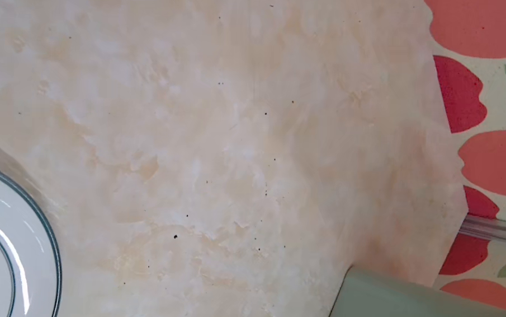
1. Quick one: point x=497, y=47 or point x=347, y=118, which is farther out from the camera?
Point x=497, y=47.
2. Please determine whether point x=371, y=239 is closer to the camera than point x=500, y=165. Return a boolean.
True
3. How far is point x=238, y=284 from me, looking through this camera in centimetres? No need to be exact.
42 cm.
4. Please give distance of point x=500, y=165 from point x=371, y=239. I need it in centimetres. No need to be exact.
35 cm.
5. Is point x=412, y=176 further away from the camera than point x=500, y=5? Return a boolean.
True
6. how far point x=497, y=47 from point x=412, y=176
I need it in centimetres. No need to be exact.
20 cm.
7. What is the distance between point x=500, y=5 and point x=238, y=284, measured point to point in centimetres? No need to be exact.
48 cm.
